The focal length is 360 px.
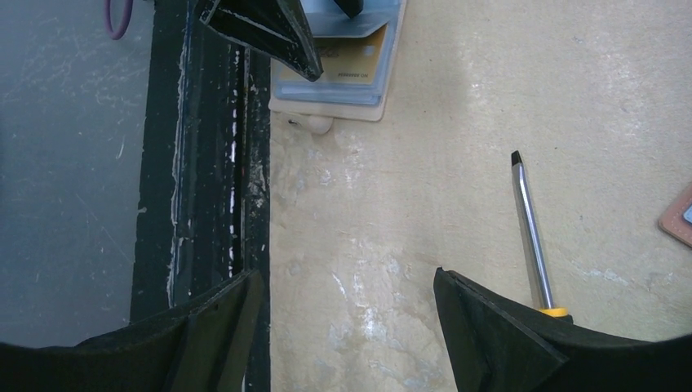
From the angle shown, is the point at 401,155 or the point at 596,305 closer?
the point at 596,305

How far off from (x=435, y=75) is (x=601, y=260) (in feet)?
0.538

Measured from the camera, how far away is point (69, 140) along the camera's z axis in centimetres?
39.9

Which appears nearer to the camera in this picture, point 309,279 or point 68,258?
point 309,279

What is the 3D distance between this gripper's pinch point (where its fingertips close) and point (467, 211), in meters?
0.124

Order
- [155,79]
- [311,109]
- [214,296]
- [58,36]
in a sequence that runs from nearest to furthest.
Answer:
[214,296], [311,109], [155,79], [58,36]

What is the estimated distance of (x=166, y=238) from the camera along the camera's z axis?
32.5cm

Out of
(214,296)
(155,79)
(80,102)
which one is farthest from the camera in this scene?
(80,102)

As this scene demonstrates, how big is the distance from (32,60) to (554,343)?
625 millimetres

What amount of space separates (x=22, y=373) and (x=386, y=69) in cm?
25.2

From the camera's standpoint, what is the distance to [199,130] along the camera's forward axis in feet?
1.090

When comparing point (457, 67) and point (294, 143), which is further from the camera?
point (294, 143)

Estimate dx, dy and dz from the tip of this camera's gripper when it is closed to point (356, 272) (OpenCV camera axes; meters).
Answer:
(0.005, 0.027, 0.115)

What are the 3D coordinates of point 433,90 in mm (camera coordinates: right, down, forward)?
(60, -82, 262)

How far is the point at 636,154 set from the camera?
0.211 metres

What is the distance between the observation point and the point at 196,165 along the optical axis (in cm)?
32.8

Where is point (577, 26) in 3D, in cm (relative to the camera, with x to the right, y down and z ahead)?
(14.9, -11.5, 23.2)

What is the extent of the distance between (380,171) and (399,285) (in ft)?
0.276

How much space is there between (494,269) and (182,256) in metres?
0.261

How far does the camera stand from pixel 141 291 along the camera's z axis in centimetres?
32.7

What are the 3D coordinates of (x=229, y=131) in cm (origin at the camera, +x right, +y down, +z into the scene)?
(-11.2, -6.3, 32.2)

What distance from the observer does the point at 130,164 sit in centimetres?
35.7

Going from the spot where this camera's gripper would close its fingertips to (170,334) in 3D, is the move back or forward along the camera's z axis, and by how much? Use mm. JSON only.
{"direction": "back", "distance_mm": 74}

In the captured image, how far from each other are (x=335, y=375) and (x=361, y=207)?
124mm

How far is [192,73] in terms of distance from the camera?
34.6 centimetres

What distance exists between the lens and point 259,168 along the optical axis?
0.310m

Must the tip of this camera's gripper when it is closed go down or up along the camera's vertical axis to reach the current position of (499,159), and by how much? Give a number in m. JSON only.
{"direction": "up", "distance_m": 0.054}
